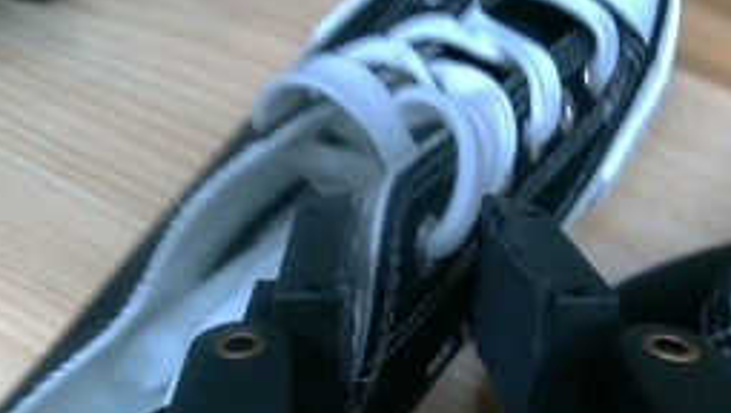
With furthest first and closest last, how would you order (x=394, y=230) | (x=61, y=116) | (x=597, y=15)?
(x=61, y=116) > (x=597, y=15) > (x=394, y=230)

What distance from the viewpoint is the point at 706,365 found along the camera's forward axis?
0.066 metres

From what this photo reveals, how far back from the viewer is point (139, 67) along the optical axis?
0.652 feet

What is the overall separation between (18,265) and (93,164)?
3.5cm

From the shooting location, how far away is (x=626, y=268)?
178 millimetres

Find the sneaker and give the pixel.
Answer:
(465, 147)

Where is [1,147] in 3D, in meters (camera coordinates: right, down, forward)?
(-0.108, -0.017, 0.183)

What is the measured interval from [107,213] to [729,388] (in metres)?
0.158

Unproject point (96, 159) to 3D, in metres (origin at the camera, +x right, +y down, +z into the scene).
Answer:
(-0.080, -0.014, 0.183)

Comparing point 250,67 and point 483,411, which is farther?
point 250,67

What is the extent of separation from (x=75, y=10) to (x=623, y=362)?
205 mm

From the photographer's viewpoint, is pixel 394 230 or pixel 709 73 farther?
pixel 709 73

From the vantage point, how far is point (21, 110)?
18.9 centimetres

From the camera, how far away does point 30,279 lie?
0.165m

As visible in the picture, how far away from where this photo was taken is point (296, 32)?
0.209 metres

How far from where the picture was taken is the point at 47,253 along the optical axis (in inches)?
6.65

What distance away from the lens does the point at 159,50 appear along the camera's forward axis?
203 mm

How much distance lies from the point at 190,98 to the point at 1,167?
5.8 cm
